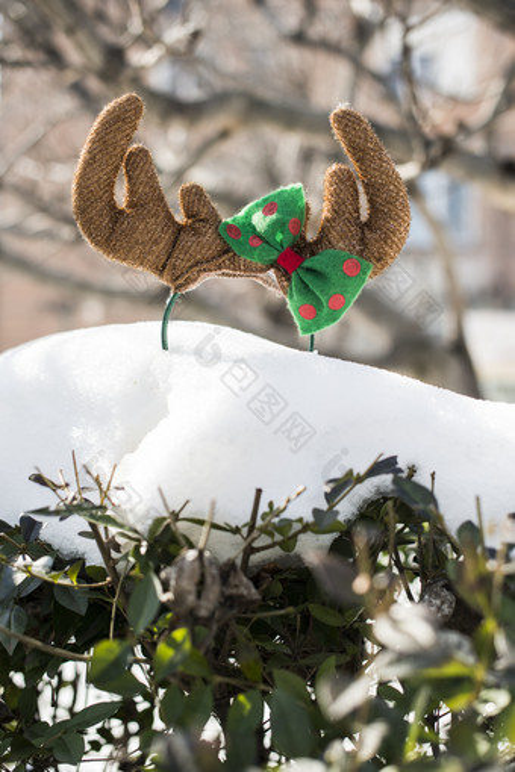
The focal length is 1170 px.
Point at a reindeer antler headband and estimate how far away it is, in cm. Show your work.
Pixel: (252, 227)
Edges: (73, 197), (403, 242)
Size in the image = √((403 − 73)² + (242 − 197)²) = 333 px
Real size ≈ 26.8 cm
Distance from the camera = focal length × real size ÷ size in the image = 1170 × 26.8 ÷ 333 = 94.2 cm
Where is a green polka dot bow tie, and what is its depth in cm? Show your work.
Pixel: (306, 274)
Edges: (247, 206), (346, 309)
Size in the image = √((346 − 247)² + (309 − 206)²) = 143 px
Real size ≈ 11.5 cm
Distance from the camera = focal length × real size ÷ size in the image = 1170 × 11.5 ÷ 143 = 94.1 cm
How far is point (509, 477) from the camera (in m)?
0.770
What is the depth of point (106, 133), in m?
0.909
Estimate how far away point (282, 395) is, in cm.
81.0
